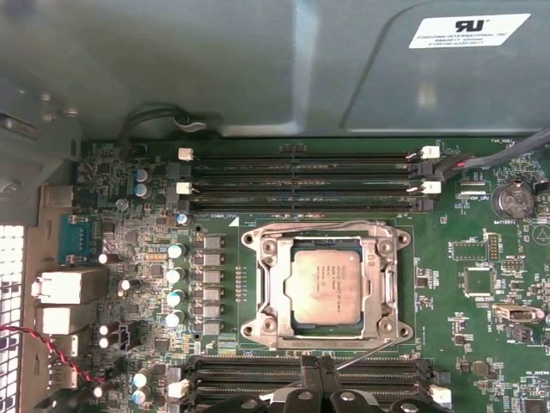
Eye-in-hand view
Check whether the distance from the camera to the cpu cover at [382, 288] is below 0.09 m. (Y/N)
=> N.
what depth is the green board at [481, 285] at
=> 0.203 m.
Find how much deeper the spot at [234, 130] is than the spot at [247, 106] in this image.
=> 0.036 m.
